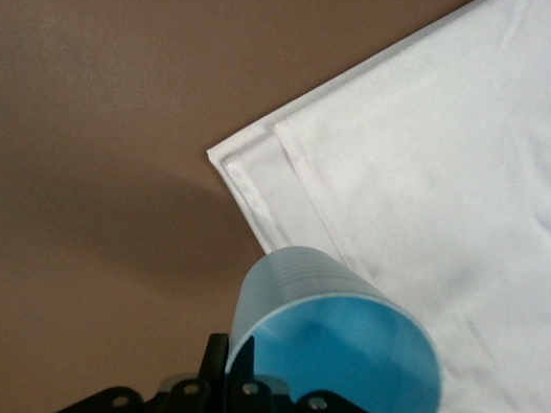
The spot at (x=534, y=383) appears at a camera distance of 0.299 metres.
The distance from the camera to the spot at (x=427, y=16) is 0.259 metres.
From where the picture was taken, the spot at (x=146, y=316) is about 0.279 metres away.
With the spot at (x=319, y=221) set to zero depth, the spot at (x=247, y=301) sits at -0.117 metres.
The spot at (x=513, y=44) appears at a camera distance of 0.263 metres.
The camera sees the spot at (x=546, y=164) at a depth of 0.283 metres.
